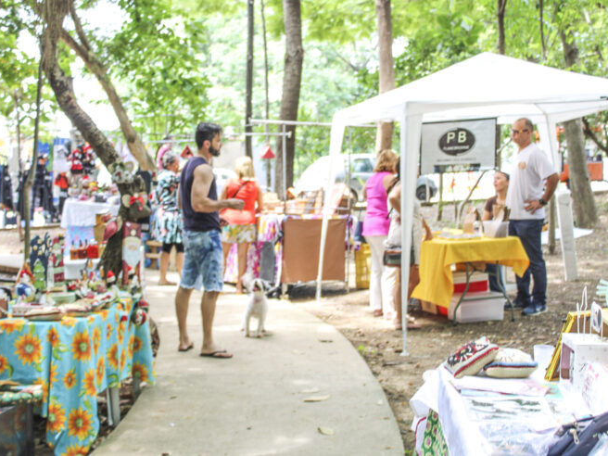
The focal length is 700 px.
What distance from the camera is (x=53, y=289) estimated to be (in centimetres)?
420

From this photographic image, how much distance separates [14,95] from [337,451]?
928cm

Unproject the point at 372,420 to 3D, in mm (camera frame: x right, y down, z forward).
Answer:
(425, 1201, 4373)

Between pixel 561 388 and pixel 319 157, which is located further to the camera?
pixel 319 157

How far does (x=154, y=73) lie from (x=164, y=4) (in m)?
1.09

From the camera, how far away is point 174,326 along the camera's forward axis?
7.01 metres

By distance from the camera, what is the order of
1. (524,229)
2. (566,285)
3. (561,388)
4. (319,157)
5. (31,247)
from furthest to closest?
(319,157)
(566,285)
(524,229)
(31,247)
(561,388)

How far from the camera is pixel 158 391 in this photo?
489 cm

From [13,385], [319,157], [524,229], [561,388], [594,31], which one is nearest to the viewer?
[561,388]

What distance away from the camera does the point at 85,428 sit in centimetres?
363

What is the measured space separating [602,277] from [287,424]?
669 centimetres

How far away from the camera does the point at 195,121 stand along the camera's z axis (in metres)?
12.4

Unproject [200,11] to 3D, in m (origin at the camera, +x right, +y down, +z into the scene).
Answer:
(-2.17, -4.55, 14.68)

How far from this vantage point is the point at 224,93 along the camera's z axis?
29.0 m

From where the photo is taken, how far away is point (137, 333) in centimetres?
465

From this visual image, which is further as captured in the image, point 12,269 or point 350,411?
point 12,269

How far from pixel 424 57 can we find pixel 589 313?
12.0 m

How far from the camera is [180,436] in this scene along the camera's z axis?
4081 millimetres

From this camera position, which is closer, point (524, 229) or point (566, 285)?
point (524, 229)

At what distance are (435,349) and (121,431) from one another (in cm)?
311

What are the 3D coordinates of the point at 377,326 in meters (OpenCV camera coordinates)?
(0.77, 1.03, 7.30)

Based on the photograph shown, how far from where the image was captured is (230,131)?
100 ft

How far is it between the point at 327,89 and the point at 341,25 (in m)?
15.7
